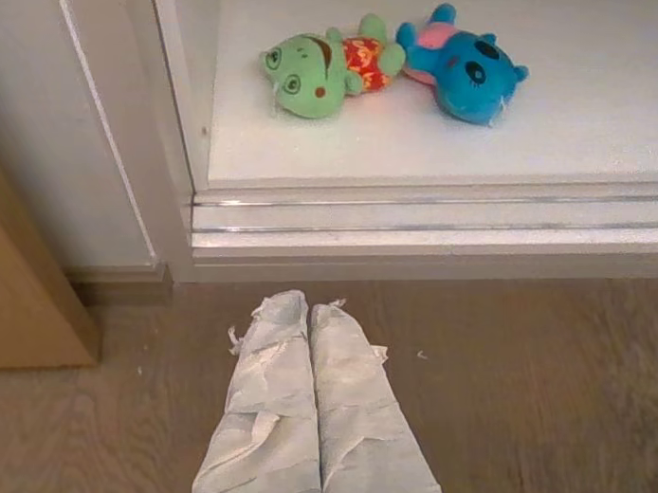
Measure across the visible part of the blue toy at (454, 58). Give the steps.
Physical size ≈ 15.2 cm
Opposite edges: (424, 28), (503, 107)
Size in pixels = √((503 - 424)² + (107 - 28)²) = 112 px
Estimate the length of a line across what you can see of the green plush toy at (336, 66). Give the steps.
Physical size ≈ 17.5 cm
Opposite edges: (273, 89), (398, 45)
Size in pixels = √((398 - 273)² + (89 - 45)²) = 133 px
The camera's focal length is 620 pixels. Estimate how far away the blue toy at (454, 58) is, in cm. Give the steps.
Distance = focal length × physical size / size in pixels = 620 × 15.2 / 112 = 84.1 cm
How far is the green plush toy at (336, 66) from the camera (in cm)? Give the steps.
Distance = focal length × physical size / size in pixels = 620 × 17.5 / 133 = 81.6 cm
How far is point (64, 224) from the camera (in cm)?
70.1
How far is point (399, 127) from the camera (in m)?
0.841
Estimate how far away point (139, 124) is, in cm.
58.1
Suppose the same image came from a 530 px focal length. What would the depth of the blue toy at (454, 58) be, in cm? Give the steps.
Distance = focal length × physical size / size in pixels = 530 × 15.2 / 112 = 71.9 cm
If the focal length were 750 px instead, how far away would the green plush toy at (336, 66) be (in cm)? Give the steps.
Distance = focal length × physical size / size in pixels = 750 × 17.5 / 133 = 98.7 cm
